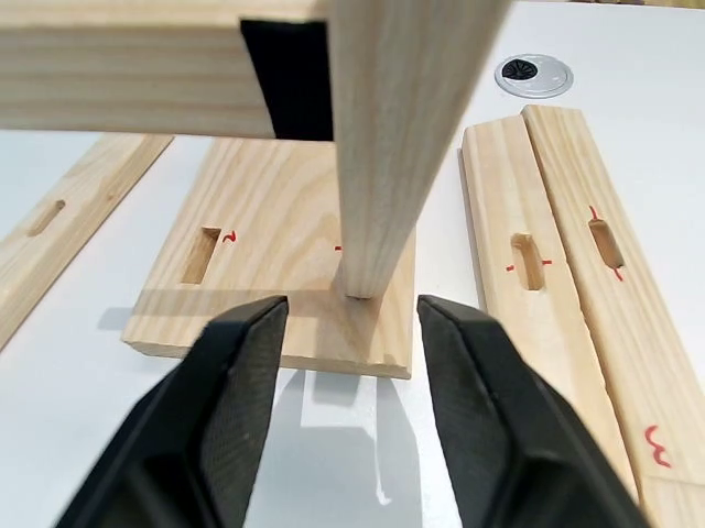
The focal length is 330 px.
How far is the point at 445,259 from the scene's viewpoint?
194mm

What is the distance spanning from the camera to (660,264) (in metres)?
0.183

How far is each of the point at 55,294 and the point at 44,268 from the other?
16mm

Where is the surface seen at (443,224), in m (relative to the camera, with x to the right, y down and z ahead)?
(0.056, -0.036, 0.206)

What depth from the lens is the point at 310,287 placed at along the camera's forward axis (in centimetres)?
16.1

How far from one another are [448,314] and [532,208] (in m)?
0.136

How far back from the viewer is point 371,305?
0.154m

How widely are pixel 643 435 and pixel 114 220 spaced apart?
0.309m

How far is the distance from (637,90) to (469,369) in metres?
0.313

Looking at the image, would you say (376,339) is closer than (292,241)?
Yes

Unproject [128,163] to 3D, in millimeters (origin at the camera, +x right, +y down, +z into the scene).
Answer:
(-157, -85, 235)

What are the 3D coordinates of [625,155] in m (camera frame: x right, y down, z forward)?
(0.181, -0.085, 0.222)

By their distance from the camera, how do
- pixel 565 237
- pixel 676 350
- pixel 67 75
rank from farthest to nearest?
pixel 565 237
pixel 676 350
pixel 67 75

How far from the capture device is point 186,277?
0.174 meters

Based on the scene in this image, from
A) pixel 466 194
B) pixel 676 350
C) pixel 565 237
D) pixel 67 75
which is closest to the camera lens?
pixel 67 75

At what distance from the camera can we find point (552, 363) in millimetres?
139

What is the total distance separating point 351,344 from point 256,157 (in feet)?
0.458

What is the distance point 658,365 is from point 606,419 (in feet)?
0.105

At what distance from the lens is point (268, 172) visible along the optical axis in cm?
20.5

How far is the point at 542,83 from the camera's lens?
26.3 centimetres

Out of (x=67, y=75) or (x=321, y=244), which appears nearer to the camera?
(x=67, y=75)

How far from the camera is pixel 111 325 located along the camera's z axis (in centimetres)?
19.1

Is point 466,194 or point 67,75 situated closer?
point 67,75
